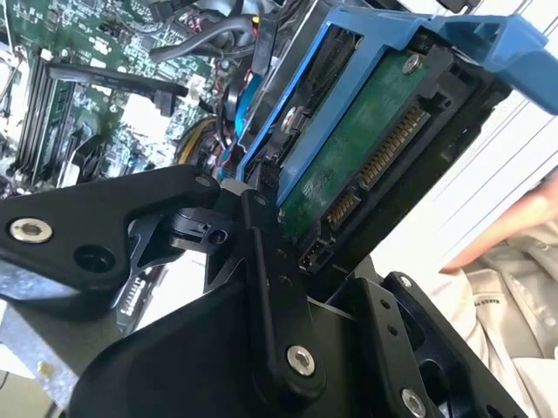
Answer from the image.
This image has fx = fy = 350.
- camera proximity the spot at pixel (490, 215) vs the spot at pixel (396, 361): spot at pixel (396, 361)
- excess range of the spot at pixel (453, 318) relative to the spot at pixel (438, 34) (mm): 486
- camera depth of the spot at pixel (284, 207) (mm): 131
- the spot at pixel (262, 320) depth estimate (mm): 69
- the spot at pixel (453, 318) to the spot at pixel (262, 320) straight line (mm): 609
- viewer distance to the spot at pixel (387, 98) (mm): 98
